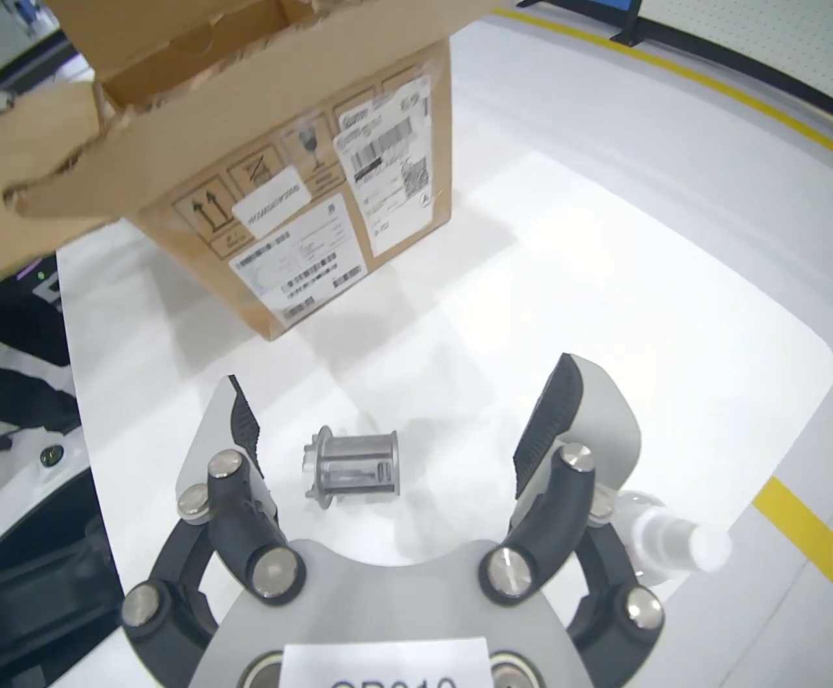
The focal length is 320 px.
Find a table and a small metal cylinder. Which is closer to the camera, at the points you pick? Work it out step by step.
Table: pixel (586, 273), depth ~ 29.2 cm
Small metal cylinder: pixel (353, 466), depth ~ 19.7 cm
Comparison: 19.7 < 29.2
Closer: small metal cylinder
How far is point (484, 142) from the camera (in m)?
0.404
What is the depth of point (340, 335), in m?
0.299
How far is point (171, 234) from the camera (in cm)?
18.1
